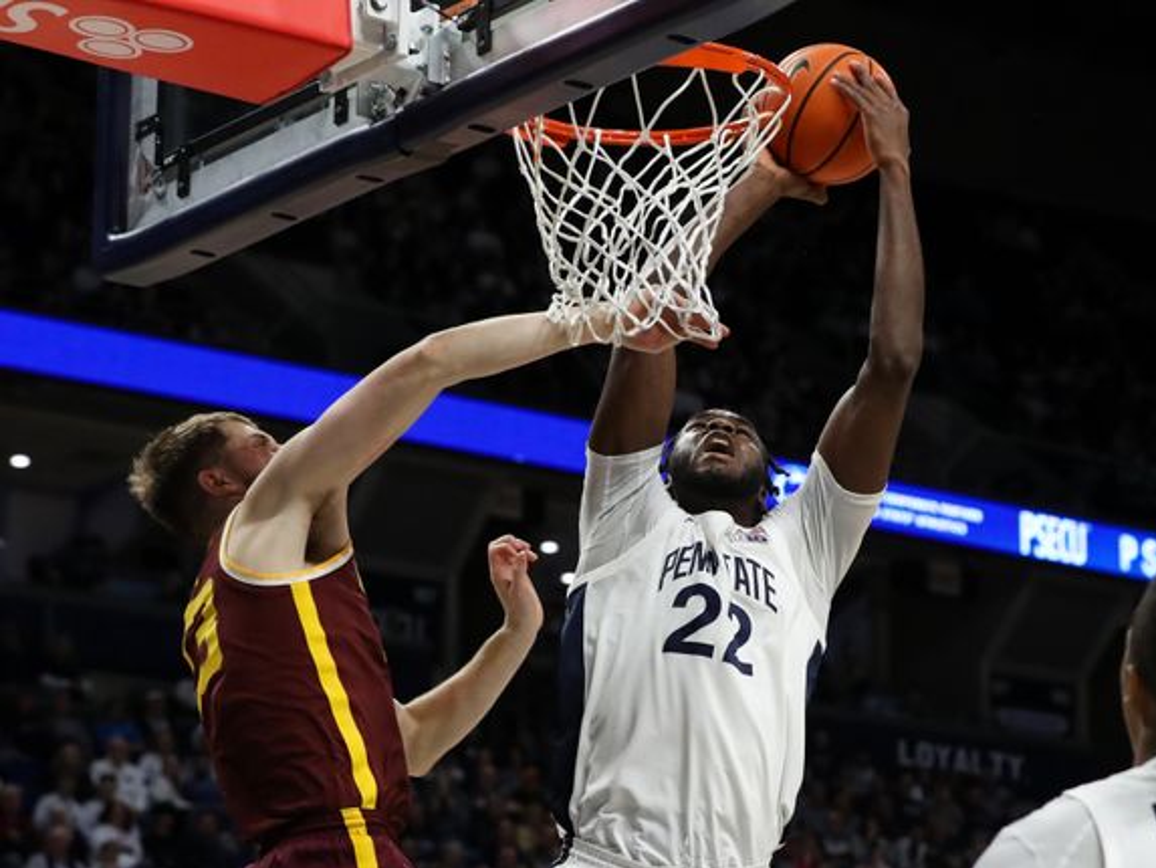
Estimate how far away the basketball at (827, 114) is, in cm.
484.8
